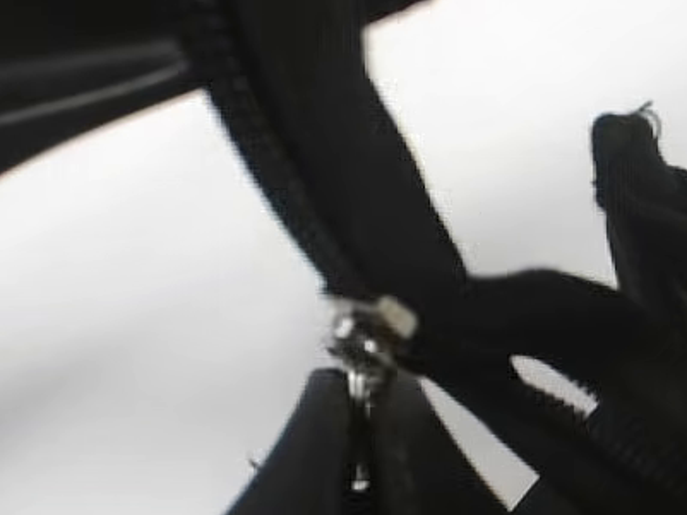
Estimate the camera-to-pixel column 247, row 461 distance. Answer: 34 cm.
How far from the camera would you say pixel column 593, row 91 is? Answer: 37 cm.
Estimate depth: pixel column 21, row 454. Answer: 39 cm.
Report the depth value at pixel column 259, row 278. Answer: 39 cm.
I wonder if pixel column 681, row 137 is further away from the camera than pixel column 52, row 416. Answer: No.
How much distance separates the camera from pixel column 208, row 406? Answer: 36 cm.
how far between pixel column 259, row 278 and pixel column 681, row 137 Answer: 19 cm.
